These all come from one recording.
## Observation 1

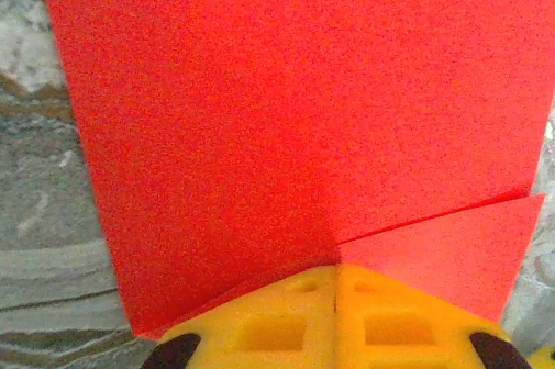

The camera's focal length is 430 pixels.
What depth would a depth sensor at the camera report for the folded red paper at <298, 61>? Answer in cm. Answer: Depth: 7.2 cm.
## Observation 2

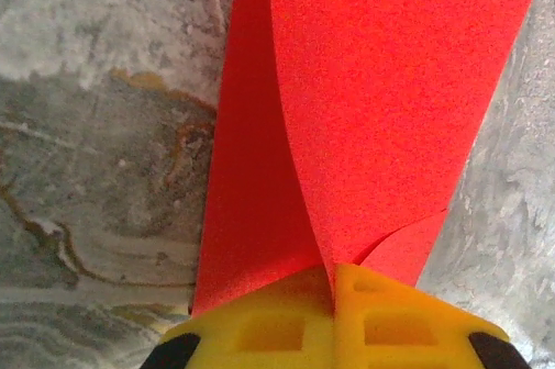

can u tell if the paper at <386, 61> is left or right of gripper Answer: Should be right.
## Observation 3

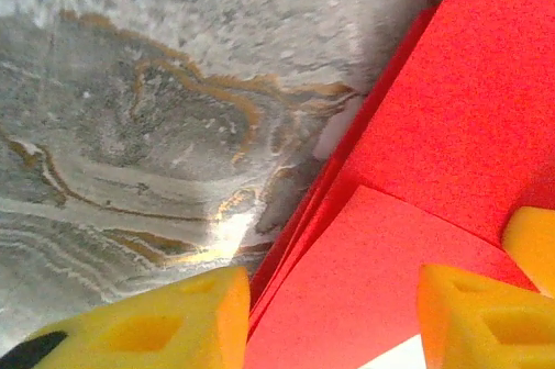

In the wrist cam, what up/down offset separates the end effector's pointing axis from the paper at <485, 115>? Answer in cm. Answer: Jog 2.1 cm up.
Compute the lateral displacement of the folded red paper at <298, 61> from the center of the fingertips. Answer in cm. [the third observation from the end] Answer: Looks like 0.6 cm left.
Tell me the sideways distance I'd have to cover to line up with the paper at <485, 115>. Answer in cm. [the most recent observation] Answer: Maybe 4.4 cm right.
